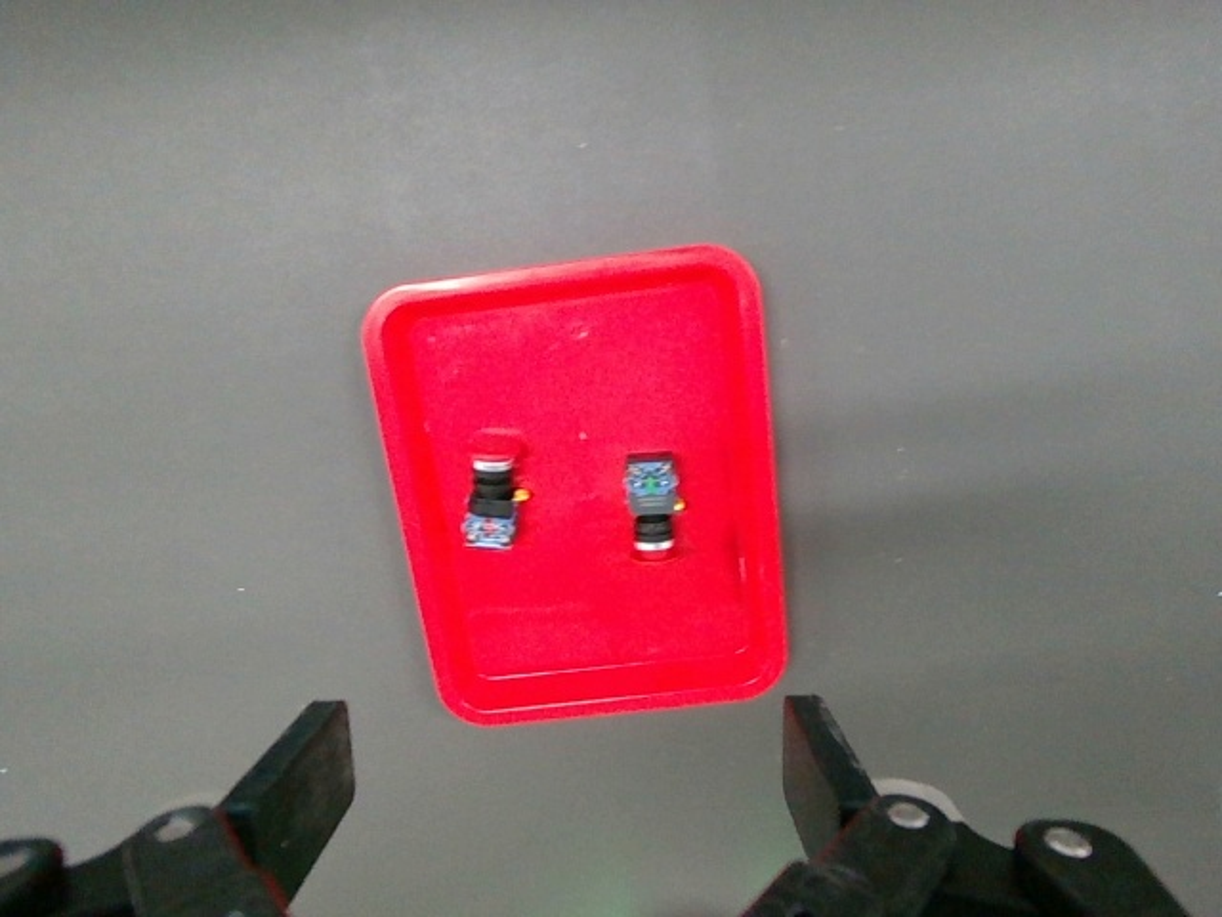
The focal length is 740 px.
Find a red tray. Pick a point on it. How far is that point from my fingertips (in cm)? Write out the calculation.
Where the fingertips would meet: pixel (570, 746), depth ~ 16.4 cm
Red tray: pixel (600, 362), depth ~ 52.2 cm
Forward = object depth - fingertip depth = 52.2 - 16.4 = 35.8 cm
Right of the fingertips ~ -0.1 cm
Down from the fingertips ~ -13.6 cm
Straight-line distance = sqrt(forward**2 + right**2 + down**2) = sqrt(35.8**2 + (-0.1)**2 + (-13.6)**2) = 38.3 cm
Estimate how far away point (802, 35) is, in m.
0.469
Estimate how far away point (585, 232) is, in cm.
50.2
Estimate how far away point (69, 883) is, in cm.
10.1
